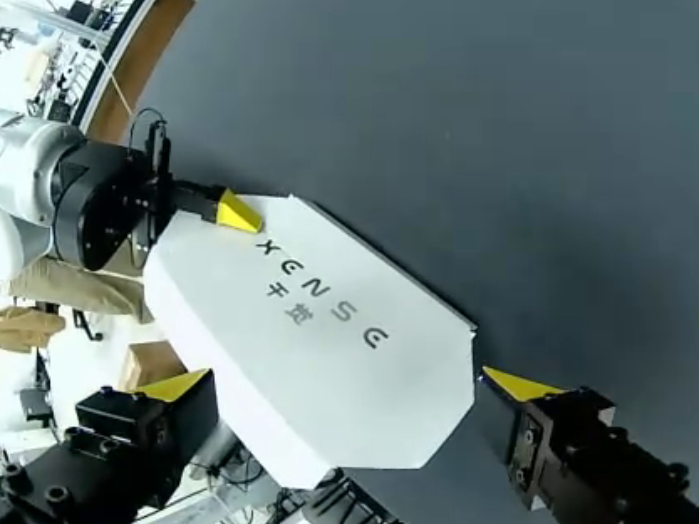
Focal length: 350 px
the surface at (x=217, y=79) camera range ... 446 millimeters
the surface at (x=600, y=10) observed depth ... 212 millimeters
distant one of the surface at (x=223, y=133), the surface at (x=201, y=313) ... the surface at (x=223, y=133)
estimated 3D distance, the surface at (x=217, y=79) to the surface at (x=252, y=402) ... 467 millimeters
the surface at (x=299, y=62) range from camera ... 374 millimeters
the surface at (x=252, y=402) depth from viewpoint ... 163 millimeters
